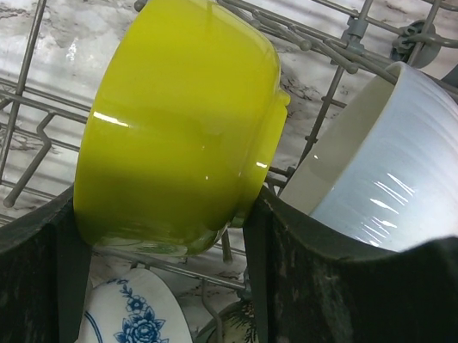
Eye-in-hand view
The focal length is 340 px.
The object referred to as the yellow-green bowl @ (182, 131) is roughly 0.09 m long.
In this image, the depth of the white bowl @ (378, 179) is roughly 0.10 m.
